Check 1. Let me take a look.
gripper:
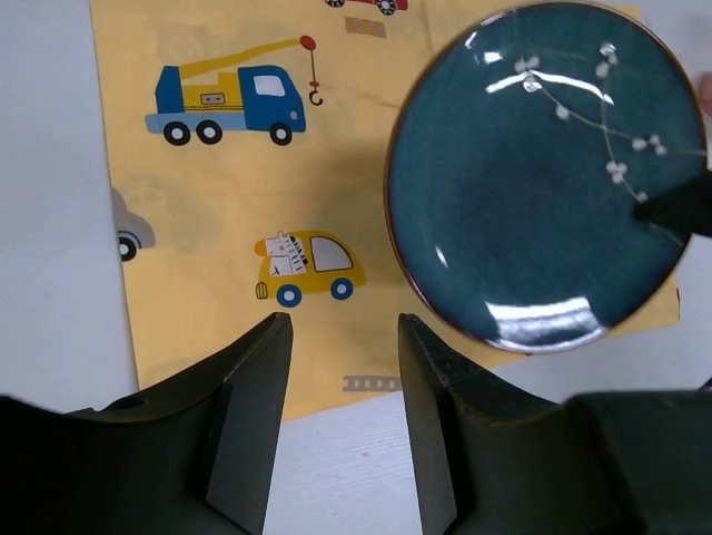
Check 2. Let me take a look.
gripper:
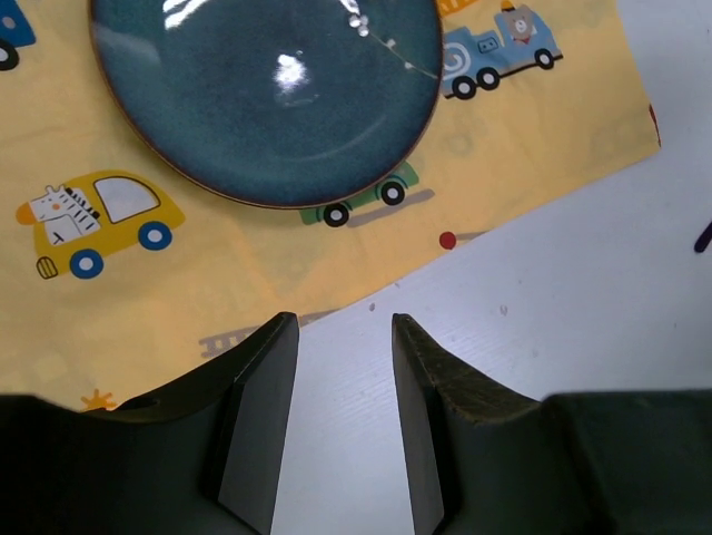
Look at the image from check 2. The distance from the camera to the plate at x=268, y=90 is 28.2 cm.
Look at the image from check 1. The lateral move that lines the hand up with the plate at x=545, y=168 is 12.6 cm to the right.
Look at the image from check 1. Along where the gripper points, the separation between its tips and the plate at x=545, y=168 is 14.5 cm.
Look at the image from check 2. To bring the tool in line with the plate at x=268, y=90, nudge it left.
